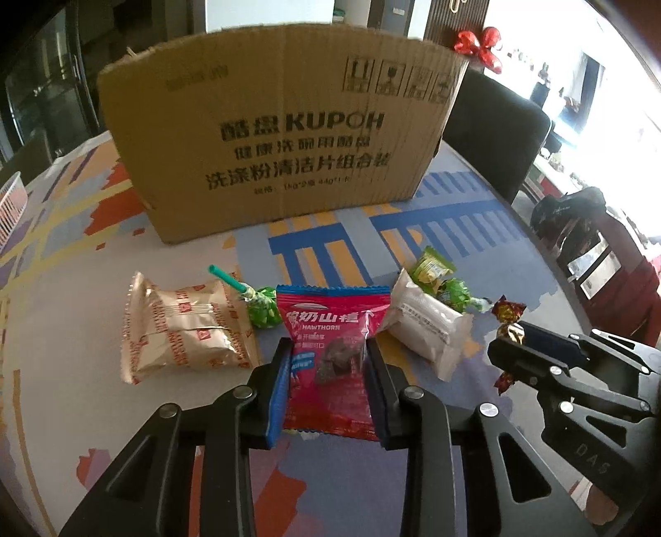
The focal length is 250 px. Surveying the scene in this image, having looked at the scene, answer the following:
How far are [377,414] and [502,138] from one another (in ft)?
2.264

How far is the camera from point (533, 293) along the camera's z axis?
0.618 ft

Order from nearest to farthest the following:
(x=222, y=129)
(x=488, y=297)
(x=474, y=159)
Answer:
(x=222, y=129) → (x=488, y=297) → (x=474, y=159)

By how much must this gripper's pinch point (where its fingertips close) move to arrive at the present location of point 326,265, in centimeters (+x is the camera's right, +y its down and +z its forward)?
(0.0, -4.6, 5.2)

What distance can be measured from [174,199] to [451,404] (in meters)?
0.227

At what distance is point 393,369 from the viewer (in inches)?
3.60

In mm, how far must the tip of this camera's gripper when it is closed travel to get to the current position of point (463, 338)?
84

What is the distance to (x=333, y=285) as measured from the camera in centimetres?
17.4

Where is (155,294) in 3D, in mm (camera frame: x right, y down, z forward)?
(-93, 7, 115)

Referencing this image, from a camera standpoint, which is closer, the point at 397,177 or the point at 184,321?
the point at 184,321

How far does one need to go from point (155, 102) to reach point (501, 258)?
0.968ft

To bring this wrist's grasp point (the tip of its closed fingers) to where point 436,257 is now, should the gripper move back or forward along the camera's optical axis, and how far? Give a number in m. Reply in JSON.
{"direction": "forward", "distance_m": 0.052}

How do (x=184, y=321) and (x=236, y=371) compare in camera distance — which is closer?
(x=184, y=321)

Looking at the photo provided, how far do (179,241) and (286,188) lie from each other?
0.095 m

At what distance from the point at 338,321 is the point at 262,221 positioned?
122 mm

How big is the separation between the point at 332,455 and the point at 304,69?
8.22 inches

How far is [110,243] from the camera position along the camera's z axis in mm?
177

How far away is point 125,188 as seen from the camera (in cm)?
22.0

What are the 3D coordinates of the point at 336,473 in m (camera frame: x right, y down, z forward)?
(0.005, 0.107, 0.112)

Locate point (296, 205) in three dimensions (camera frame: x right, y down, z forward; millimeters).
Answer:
(-24, -59, 191)

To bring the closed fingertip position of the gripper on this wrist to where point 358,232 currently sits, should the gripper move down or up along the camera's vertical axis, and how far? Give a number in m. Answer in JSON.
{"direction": "up", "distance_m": 0.074}

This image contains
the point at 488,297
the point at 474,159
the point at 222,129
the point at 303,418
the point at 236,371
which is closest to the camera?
the point at 303,418

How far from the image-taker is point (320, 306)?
0.373 ft

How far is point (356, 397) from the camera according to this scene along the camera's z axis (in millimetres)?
98

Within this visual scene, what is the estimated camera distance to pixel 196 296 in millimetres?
128

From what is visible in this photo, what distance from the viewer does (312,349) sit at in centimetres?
10.3

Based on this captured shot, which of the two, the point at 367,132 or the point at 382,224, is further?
the point at 382,224
